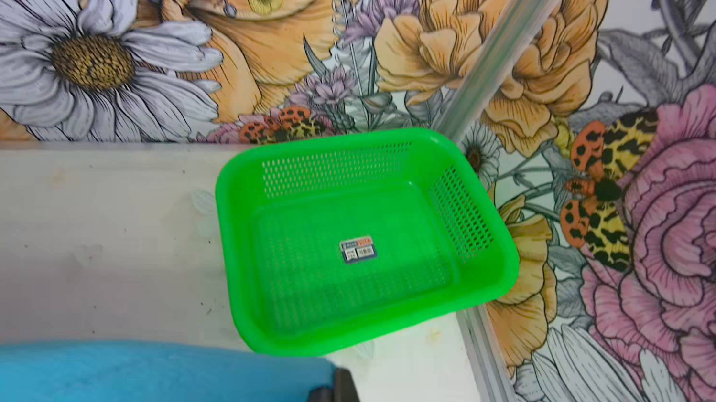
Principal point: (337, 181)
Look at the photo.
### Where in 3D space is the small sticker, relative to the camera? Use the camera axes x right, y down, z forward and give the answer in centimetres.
4.0, 6.8, 49.6

